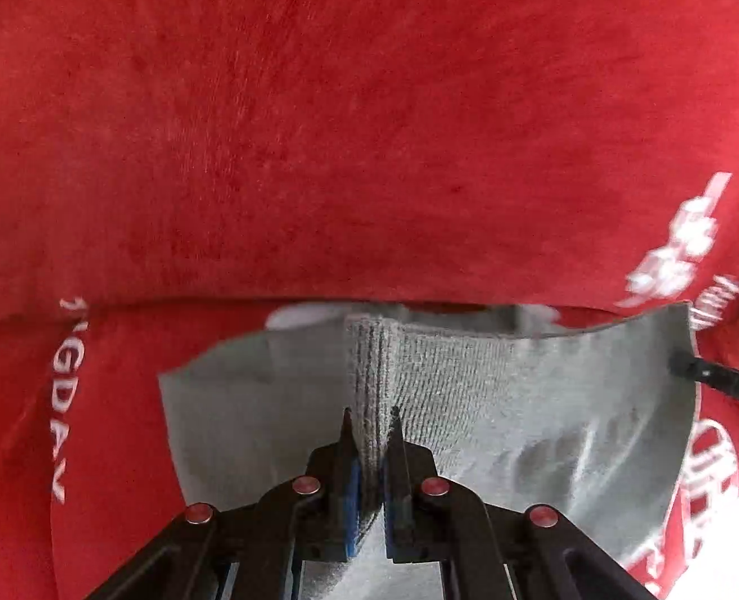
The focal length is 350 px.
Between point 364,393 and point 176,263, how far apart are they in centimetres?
16.3

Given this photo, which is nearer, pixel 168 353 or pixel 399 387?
pixel 399 387

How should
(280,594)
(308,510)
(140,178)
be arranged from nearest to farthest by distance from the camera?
(280,594) → (308,510) → (140,178)

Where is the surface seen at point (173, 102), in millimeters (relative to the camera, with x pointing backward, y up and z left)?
(-122, 91, 88)

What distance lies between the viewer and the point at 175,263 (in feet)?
0.673

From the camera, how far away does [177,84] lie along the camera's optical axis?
115 mm

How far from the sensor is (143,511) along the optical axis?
0.546 feet

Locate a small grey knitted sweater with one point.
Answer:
(539, 410)

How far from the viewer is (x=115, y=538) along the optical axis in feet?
0.490

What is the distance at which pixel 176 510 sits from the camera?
174mm

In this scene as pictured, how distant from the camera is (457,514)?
6.4 cm

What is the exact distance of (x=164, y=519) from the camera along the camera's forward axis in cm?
16.8

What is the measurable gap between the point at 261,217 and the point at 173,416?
13.8 centimetres

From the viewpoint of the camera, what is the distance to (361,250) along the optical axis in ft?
0.716

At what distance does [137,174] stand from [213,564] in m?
0.175

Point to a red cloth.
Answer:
(370, 140)

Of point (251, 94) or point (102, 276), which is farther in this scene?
point (102, 276)

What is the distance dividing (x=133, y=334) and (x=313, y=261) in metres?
0.160

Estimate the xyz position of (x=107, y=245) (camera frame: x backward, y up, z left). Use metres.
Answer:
(-0.174, 0.037, 0.164)
